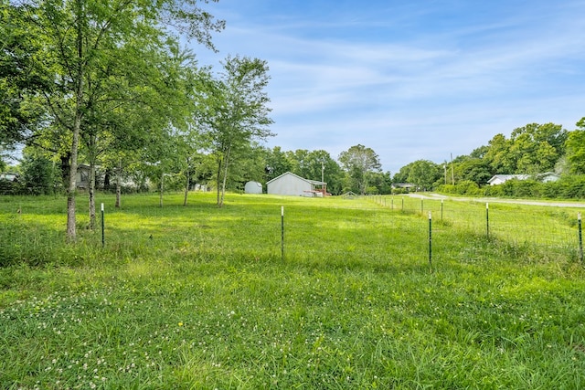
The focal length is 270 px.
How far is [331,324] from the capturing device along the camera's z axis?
2980mm

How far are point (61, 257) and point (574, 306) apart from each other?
7.90 m

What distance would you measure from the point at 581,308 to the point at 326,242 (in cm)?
502

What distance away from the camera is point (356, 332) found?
111 inches

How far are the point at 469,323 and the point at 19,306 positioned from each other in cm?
518

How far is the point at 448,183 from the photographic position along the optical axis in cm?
6419

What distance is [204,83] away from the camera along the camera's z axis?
7.50 metres

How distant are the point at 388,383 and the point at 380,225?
9035 millimetres

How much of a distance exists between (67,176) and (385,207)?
25.7 m

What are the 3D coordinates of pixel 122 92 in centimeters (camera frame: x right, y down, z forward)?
(-452, -271, 720)

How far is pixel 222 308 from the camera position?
3.34 meters

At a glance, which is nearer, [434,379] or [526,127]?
[434,379]

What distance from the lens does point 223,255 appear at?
5594 mm

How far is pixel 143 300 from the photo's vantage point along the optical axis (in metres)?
3.56

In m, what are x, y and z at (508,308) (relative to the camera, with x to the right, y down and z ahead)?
(2.68, 1.40, 3.37)

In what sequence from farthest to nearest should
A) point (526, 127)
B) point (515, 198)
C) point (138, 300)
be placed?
point (526, 127) > point (515, 198) > point (138, 300)

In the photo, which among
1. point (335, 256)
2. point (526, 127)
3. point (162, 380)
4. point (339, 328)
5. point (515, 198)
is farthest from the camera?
point (526, 127)

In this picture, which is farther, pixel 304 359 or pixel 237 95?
pixel 237 95

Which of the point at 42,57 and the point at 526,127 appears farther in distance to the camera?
the point at 526,127

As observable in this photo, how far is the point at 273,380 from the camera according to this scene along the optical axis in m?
2.12

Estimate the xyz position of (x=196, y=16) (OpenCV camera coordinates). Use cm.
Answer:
(-242, -447, 681)

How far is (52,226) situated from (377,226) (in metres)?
11.1

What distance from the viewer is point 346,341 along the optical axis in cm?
268
